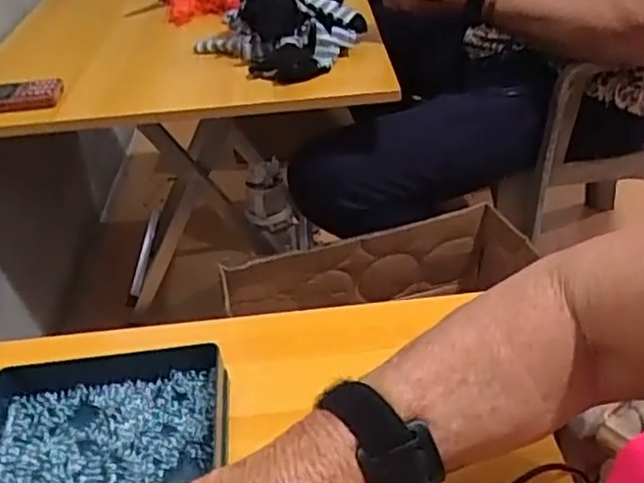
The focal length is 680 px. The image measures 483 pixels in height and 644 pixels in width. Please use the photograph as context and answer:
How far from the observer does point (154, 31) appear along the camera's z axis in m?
1.132

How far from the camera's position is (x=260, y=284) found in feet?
3.130

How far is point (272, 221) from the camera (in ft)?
3.799

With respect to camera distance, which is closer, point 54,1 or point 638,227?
point 54,1

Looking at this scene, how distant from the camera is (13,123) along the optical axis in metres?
0.822

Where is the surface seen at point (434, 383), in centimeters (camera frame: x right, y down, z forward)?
(5.1, 6.5, 30.8)

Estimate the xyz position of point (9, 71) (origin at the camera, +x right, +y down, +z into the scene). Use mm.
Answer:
(-523, -285, 1123)

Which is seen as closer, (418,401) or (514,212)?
(418,401)

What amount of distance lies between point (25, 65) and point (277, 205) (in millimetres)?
478

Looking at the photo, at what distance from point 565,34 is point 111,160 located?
4.153ft

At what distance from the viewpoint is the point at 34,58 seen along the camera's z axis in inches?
43.68

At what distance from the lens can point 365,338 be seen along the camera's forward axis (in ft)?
1.581

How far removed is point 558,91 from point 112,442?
0.737 m

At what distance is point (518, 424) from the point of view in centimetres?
31.4

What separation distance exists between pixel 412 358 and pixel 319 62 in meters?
0.654

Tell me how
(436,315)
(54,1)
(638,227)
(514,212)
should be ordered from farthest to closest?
(638,227)
(54,1)
(514,212)
(436,315)

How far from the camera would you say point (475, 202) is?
3.290 feet

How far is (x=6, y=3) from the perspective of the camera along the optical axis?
1178mm

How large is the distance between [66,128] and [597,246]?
107.9cm

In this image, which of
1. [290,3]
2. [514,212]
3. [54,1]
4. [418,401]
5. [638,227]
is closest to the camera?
[418,401]

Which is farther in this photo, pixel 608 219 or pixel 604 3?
pixel 608 219

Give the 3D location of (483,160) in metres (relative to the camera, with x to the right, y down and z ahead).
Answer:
(0.232, -0.116, 0.976)

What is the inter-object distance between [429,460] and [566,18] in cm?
69.7
